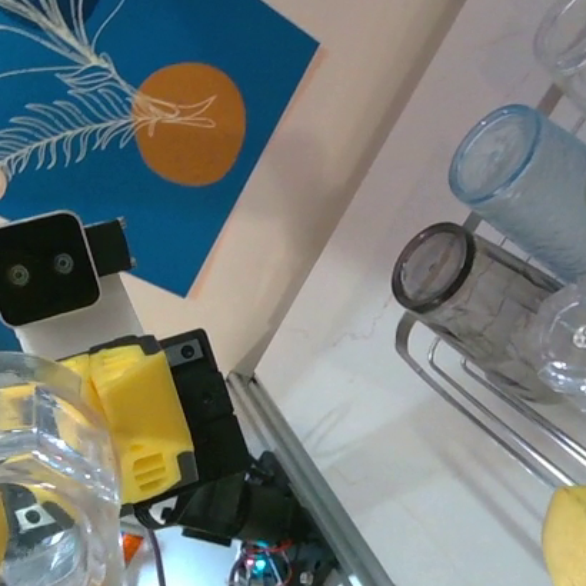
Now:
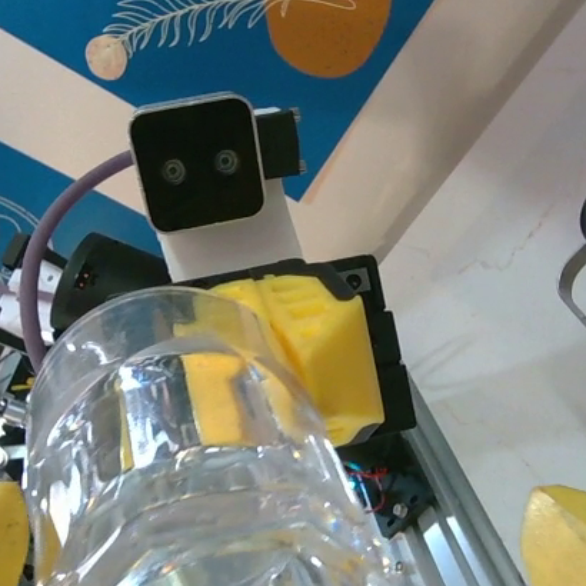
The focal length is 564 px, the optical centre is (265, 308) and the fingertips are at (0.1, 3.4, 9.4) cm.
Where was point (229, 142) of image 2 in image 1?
[64, 248]
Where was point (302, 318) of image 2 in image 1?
[112, 370]
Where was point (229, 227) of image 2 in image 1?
[73, 317]
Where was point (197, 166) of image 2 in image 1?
[39, 269]
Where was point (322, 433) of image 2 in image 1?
[106, 442]
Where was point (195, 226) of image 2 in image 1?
[42, 318]
